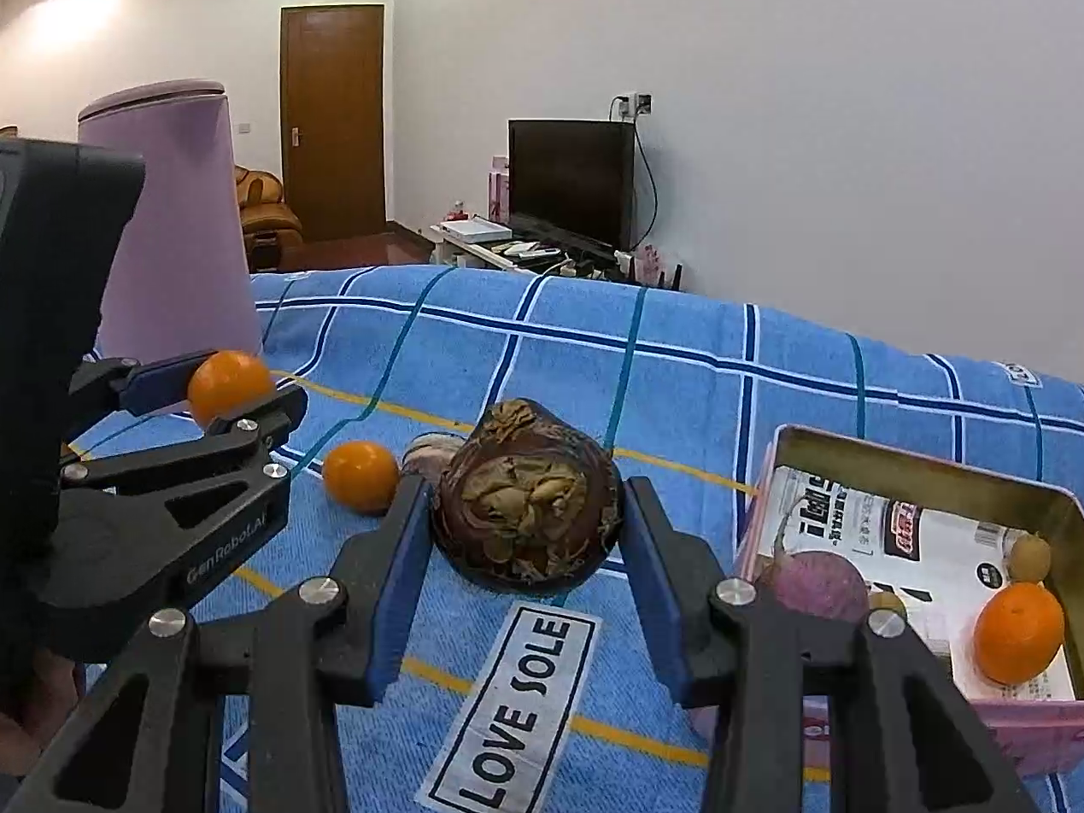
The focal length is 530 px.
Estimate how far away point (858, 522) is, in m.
0.223
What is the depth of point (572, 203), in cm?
191.5
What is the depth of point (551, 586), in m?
0.102
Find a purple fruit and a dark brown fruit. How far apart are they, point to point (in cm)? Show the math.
Purple fruit: pixel (820, 585), depth: about 14.0 cm
Dark brown fruit: pixel (527, 506), depth: about 10.2 cm
Offset in the image plane: about 10.6 cm
Depth offset = 14.0 - 10.2 = 3.8 cm
Straight-line distance = sqrt(offset in the image plane^2 + depth offset^2) = sqrt(10.6^2 + 3.8^2) = 11.3 cm
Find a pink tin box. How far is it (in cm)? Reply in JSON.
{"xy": [944, 472], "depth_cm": 20.3}
